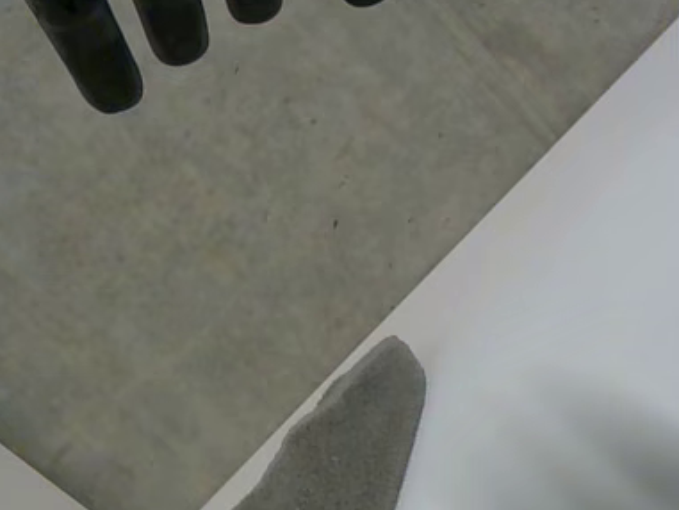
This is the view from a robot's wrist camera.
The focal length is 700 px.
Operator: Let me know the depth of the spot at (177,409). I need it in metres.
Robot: Approximately 0.677 m.
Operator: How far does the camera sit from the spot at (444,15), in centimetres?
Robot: Approximately 65.0 cm.
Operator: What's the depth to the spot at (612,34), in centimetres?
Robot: Approximately 67.0 cm.
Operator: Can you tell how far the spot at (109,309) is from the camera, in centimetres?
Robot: Approximately 65.7 cm.
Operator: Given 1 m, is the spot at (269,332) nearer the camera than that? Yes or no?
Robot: Yes.
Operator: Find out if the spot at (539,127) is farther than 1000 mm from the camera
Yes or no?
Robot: No.
